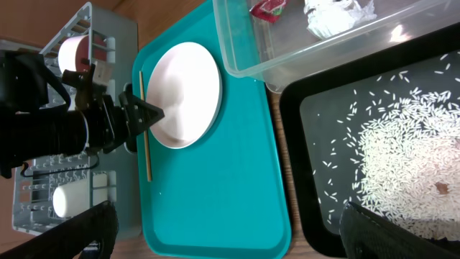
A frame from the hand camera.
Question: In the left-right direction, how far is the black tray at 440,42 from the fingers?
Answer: right by 19 centimetres

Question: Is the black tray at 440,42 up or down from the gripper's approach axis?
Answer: up

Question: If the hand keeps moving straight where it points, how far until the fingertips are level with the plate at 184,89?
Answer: about 34 centimetres

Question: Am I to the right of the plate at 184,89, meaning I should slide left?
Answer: yes

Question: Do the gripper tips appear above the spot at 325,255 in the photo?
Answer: yes

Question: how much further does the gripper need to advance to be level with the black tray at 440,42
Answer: about 15 centimetres

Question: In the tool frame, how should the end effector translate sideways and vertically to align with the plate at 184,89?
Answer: left by 8 centimetres / down by 4 centimetres

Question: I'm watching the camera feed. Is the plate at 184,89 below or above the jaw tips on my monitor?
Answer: above

